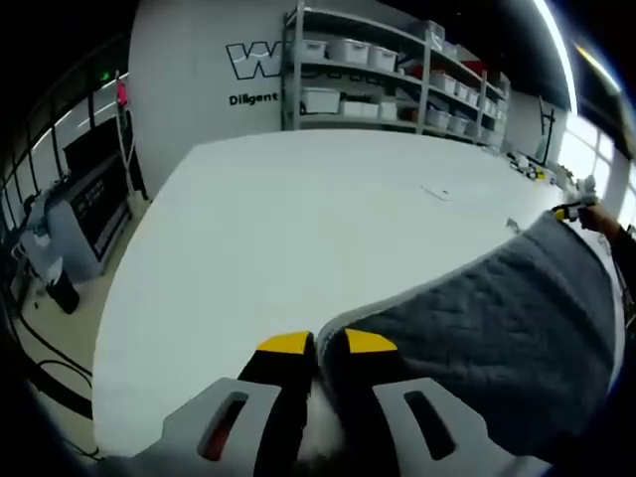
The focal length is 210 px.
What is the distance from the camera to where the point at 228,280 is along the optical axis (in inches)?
6.31

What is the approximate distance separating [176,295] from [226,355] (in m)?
0.074

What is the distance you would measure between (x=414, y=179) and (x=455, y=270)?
0.778 feet

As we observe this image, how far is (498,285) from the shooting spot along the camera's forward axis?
0.148m

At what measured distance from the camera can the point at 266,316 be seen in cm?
13.7

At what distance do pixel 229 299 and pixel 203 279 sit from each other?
0.117ft

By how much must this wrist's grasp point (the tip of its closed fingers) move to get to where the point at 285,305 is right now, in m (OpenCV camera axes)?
(-0.023, -0.002, 0.021)

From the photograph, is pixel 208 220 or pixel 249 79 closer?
pixel 208 220

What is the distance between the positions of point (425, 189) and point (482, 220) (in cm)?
11.2

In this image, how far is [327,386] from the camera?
0.091 m

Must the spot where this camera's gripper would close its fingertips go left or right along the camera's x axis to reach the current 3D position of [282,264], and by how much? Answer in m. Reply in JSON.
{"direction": "left", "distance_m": 0.031}

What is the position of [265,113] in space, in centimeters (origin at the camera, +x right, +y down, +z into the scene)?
(-62.1, -137.7, 200.5)

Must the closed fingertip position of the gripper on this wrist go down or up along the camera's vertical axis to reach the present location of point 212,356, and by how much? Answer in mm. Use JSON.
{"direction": "down", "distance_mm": 26}

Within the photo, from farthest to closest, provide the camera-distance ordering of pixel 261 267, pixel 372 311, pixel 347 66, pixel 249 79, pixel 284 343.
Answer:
pixel 249 79, pixel 347 66, pixel 261 267, pixel 372 311, pixel 284 343

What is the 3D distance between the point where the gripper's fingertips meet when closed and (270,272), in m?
0.064

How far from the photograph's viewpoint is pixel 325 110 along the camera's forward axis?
1922mm

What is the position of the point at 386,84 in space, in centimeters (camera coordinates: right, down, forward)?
(88.7, -210.0, 225.3)

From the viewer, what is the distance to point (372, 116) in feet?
7.024

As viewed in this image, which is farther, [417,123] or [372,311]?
[417,123]

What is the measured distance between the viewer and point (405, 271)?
17.4 centimetres

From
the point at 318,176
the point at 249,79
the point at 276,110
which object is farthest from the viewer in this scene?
the point at 276,110

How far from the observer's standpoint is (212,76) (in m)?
1.483

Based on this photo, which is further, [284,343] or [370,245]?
[370,245]

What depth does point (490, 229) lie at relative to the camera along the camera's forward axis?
236 mm

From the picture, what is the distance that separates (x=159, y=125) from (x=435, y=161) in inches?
94.49

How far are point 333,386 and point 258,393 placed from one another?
0.046m

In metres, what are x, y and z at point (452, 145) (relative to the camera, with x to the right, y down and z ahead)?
(0.654, -0.459, 0.834)
